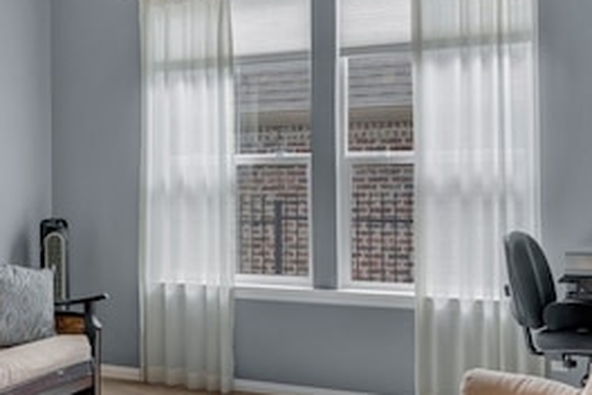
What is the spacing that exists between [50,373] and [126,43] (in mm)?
2269

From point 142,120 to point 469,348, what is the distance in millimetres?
2403

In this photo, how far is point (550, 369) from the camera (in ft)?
13.3

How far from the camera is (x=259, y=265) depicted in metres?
4.81

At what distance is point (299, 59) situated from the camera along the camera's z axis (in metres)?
4.69

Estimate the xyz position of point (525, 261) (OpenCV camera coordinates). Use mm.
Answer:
(991, 282, 3459)

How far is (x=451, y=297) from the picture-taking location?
4.23 meters

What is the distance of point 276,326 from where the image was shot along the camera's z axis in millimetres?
4691

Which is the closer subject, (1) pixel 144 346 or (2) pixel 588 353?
(2) pixel 588 353

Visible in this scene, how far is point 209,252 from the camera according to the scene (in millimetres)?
4718

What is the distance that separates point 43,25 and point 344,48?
2.09 metres

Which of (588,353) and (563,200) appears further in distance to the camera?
(563,200)

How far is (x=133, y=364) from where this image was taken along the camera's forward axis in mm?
5002

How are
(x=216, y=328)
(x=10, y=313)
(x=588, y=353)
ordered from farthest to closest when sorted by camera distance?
(x=216, y=328), (x=10, y=313), (x=588, y=353)

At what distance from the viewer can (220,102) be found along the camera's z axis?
4.69 m

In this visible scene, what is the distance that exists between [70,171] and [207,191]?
1110mm

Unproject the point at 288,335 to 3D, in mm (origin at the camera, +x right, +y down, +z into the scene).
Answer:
(-53, 832, 4670)

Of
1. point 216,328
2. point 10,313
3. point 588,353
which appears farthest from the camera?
point 216,328

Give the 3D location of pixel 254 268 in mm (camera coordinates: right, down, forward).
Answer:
(-263, 441, 4814)

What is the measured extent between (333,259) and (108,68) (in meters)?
1.96

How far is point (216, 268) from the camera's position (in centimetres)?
470

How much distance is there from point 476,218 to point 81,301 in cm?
216
